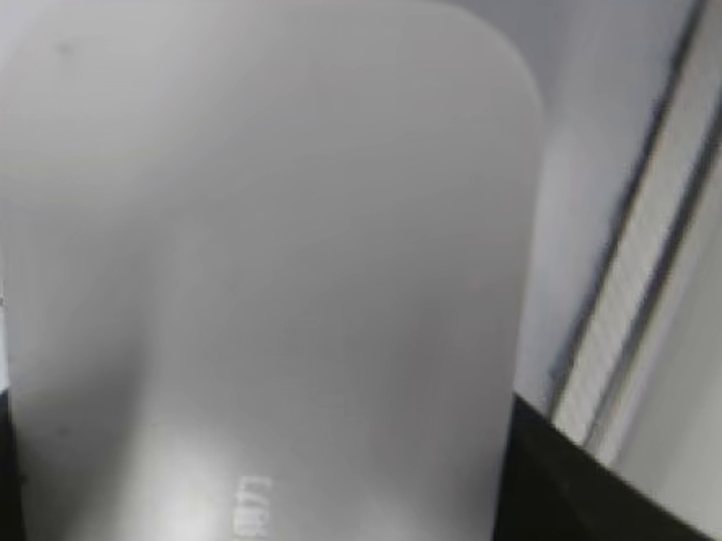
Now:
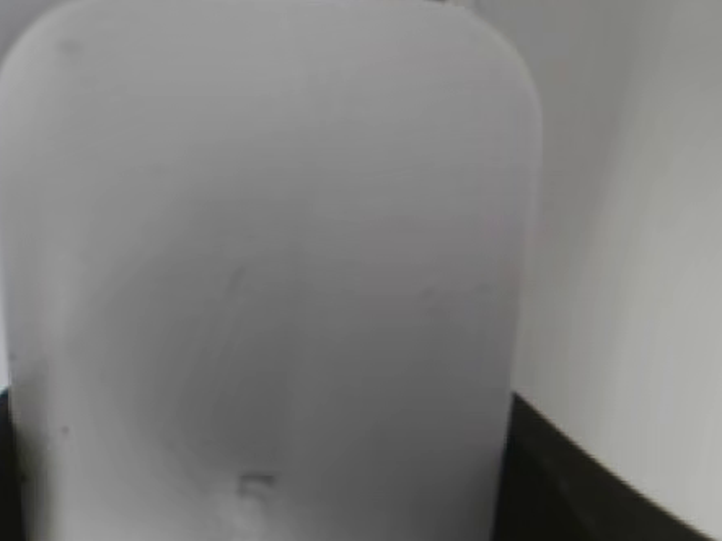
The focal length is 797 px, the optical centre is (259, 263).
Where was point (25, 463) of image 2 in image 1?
on the gripper
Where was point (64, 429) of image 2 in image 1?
moved
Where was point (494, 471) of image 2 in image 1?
on the gripper
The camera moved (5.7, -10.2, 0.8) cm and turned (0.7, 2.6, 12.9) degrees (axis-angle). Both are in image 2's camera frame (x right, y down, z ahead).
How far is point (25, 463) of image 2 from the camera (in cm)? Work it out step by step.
Same point in image 1: it moves with the camera, so can't triangulate
Estimated depth ~ 10.0 cm
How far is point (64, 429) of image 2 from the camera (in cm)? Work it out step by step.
Same point in image 1: it moved, so can't triangulate
Estimated depth ~ 9.8 cm
